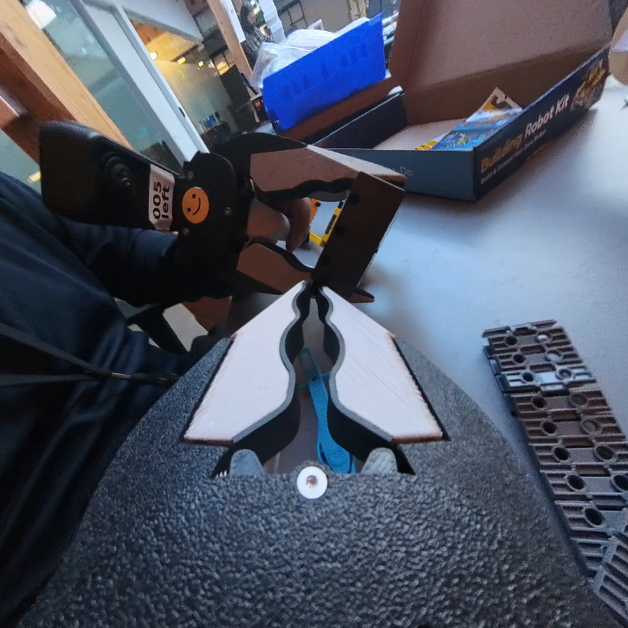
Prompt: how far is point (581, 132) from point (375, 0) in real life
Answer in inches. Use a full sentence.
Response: The estimated distance from point (581, 132) to point (375, 0) is 133.3 inches.

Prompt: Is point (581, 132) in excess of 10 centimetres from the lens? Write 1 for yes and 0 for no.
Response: 1

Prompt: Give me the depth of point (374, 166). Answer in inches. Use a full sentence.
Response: The depth of point (374, 166) is 6.2 inches.

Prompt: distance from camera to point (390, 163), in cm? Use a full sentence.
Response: In camera coordinates, point (390, 163) has a depth of 35.1 centimetres.

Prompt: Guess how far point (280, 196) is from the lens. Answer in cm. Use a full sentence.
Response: The camera sees point (280, 196) at a depth of 17.8 centimetres.

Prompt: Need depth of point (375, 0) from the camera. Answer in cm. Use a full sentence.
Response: Seen from the camera, point (375, 0) lies at a depth of 239.9 centimetres.

